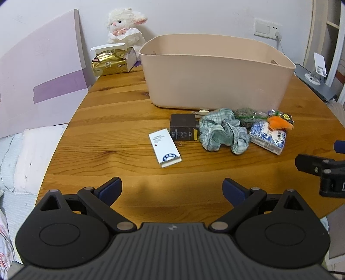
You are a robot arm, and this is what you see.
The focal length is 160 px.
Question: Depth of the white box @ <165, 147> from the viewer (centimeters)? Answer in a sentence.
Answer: The depth of the white box @ <165, 147> is 23.7 cm.

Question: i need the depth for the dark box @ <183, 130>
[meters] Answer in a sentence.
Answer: The dark box @ <183, 130> appears at a camera distance of 0.246 m.

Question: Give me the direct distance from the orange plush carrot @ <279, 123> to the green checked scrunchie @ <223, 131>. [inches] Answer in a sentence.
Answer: As the crow flies, the orange plush carrot @ <279, 123> to the green checked scrunchie @ <223, 131> is 4.3 in.

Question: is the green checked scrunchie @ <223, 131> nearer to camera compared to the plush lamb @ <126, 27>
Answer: Yes

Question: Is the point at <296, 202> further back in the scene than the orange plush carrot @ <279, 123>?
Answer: No

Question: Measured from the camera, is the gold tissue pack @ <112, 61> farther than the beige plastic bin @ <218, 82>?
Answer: Yes

